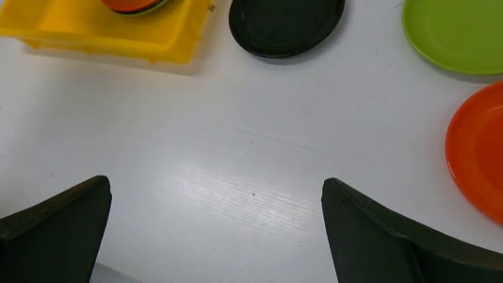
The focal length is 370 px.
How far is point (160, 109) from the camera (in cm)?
50.7
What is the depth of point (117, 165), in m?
0.502
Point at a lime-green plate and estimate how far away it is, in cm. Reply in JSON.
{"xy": [462, 10], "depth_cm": 40.5}
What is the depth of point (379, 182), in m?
0.381
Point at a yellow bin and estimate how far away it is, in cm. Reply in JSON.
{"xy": [71, 20], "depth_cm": 63.3}
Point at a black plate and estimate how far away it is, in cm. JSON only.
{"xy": [286, 8], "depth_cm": 48.3}
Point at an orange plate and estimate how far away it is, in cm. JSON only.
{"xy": [485, 128], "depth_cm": 35.9}
